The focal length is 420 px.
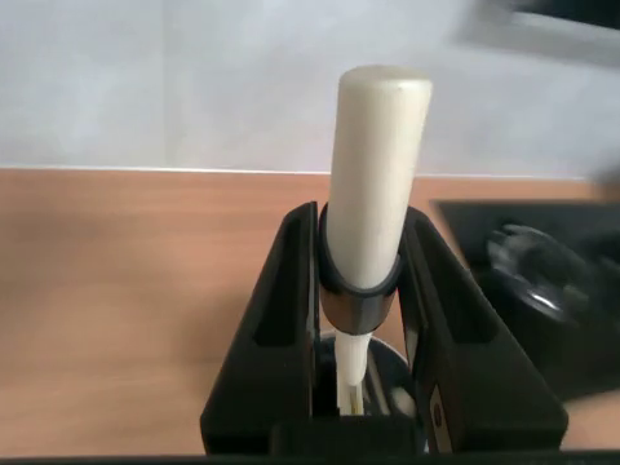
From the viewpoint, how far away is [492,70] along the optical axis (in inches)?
30.06

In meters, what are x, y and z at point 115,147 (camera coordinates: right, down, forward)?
(-0.334, -0.146, 0.736)

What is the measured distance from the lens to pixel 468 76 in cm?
76.7

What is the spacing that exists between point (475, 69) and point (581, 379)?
1.829 feet

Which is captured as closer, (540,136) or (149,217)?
(149,217)

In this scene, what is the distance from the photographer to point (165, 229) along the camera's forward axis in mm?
672

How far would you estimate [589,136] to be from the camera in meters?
0.991

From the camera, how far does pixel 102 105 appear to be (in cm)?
66.7

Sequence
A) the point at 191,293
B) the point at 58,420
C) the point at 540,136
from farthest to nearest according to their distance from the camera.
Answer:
the point at 540,136, the point at 191,293, the point at 58,420

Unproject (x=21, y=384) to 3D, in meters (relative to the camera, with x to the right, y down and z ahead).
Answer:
(-0.331, 0.174, 0.486)

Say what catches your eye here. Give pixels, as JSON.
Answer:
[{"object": "cream handle", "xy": [380, 154]}]

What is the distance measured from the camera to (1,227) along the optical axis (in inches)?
23.38

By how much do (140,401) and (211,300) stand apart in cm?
16.4

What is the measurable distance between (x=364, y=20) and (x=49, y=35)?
0.438 meters

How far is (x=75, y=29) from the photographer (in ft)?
1.856

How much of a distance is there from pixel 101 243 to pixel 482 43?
0.699m

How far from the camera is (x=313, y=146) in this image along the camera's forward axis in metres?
0.831

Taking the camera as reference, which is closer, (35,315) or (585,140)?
(35,315)
